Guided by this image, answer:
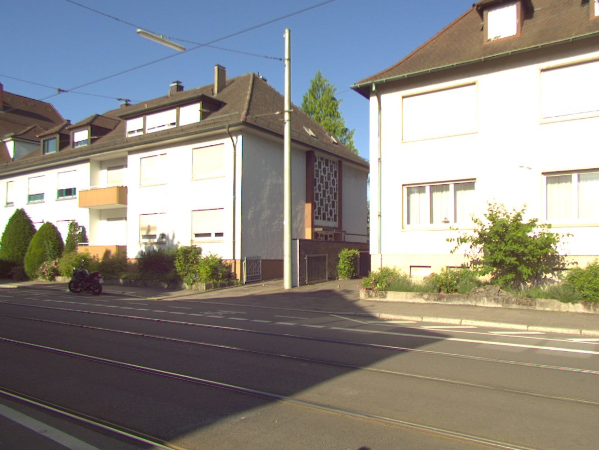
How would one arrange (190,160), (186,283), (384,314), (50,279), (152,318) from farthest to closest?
(50,279) > (190,160) > (186,283) > (384,314) > (152,318)

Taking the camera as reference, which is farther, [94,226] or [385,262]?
[94,226]

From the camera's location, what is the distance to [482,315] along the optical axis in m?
11.9

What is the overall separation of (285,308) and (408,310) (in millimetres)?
3800

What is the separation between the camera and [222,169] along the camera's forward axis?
71.7 feet

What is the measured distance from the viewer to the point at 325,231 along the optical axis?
26.4 metres

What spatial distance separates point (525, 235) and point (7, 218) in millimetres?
33822

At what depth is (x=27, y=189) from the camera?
1264 inches

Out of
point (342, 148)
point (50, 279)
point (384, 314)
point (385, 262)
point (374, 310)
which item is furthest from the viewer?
point (342, 148)

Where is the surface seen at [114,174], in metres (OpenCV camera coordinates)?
(-10.88, -2.90, 27.94)

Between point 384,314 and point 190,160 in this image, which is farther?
point 190,160

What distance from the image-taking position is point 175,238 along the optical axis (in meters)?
23.4

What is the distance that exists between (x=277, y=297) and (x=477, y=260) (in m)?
7.04

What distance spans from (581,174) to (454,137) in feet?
12.9

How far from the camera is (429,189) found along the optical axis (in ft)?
53.3

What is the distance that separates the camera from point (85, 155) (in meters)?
27.8

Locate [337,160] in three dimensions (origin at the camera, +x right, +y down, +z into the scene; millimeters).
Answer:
(2223, -3681, 27339)

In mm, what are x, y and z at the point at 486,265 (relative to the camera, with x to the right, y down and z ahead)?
(6012, 1258, 14795)

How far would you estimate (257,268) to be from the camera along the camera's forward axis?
856 inches

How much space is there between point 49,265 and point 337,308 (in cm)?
1961

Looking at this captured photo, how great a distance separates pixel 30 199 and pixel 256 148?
755 inches

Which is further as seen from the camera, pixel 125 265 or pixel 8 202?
pixel 8 202

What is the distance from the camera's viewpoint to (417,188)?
16423 millimetres
